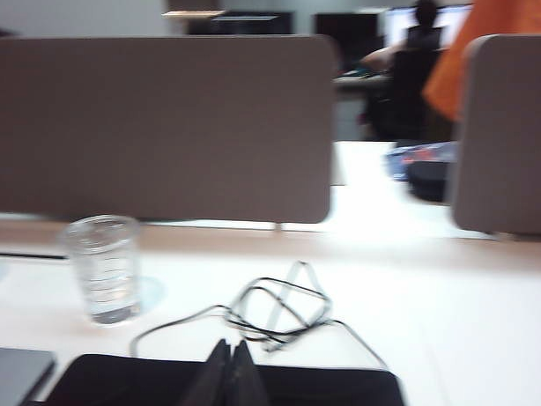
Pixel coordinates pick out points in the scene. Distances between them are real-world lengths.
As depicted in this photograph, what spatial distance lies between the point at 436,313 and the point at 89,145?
0.632 m

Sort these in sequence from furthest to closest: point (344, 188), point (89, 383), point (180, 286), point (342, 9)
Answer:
point (342, 9)
point (344, 188)
point (180, 286)
point (89, 383)

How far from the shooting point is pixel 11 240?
740 millimetres

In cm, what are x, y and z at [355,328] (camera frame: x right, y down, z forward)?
(10.8, 16.0, 51.2)

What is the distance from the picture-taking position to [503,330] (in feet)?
1.661

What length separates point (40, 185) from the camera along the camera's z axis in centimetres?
77.5

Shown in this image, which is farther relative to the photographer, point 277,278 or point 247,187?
point 247,187

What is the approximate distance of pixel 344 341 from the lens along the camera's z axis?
49.1 cm

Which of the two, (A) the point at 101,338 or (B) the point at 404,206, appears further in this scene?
(B) the point at 404,206

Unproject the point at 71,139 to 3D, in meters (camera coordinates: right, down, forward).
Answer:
(-0.358, -0.114, 0.726)

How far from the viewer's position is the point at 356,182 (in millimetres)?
1028

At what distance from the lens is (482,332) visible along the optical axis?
1.656 ft

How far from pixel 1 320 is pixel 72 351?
0.133 m

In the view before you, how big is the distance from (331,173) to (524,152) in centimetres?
31.4

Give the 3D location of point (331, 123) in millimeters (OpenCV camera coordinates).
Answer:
(102, -132, 663)

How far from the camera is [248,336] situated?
0.499m

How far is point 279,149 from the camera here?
2.263 ft

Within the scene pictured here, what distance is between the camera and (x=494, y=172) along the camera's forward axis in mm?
677

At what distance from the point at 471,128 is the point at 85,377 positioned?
65.0 centimetres

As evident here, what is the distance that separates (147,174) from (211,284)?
258mm

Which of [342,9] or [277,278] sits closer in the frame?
[277,278]

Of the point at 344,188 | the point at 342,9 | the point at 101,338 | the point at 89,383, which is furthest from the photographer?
the point at 342,9

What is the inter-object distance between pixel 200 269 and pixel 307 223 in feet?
0.721
